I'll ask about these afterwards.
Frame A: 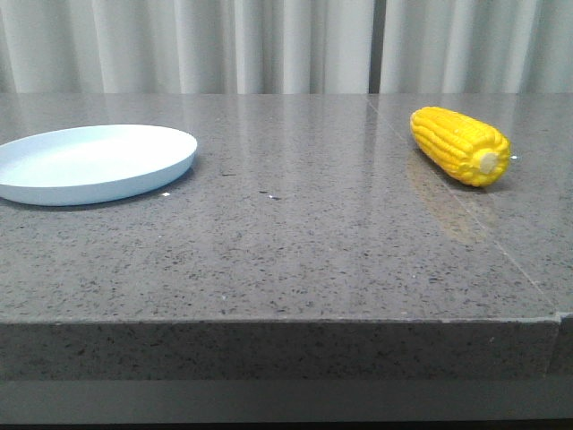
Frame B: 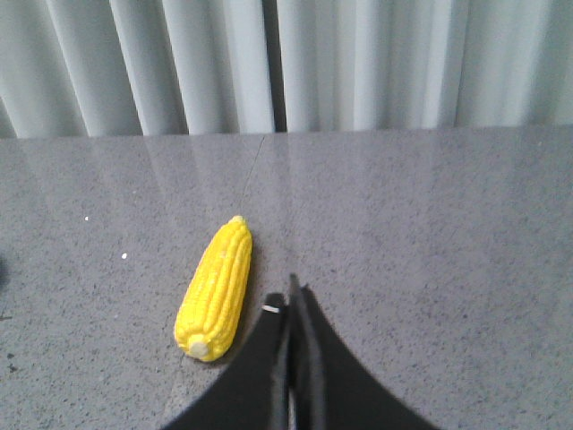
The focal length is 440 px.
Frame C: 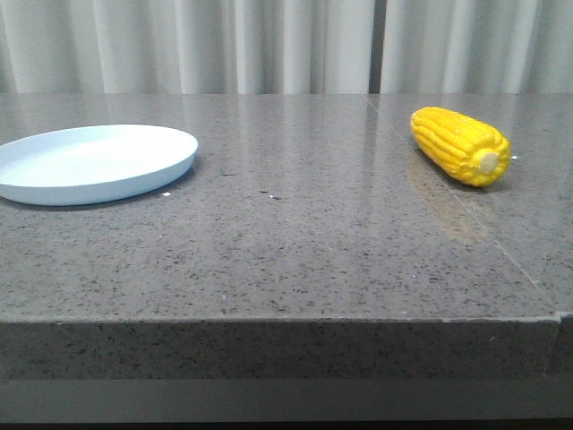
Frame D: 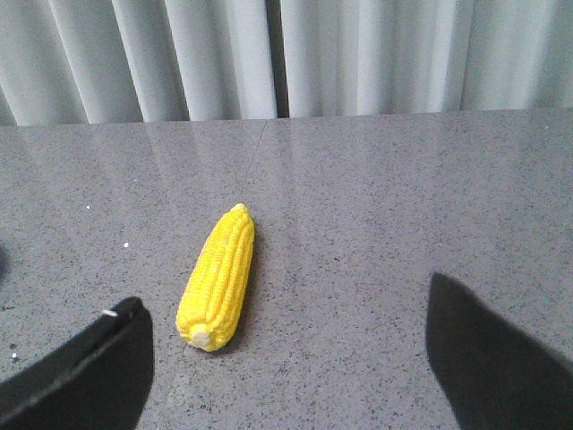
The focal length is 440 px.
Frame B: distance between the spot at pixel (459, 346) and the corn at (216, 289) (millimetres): 203
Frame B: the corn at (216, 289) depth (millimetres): 366
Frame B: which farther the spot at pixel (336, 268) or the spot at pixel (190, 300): spot at pixel (336, 268)
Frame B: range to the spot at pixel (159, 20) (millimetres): 721
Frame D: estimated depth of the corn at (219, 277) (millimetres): 364
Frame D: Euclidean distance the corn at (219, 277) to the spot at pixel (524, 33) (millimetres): 580
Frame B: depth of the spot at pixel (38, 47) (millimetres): 759
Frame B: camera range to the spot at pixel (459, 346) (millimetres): 358
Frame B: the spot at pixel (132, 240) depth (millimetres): 516
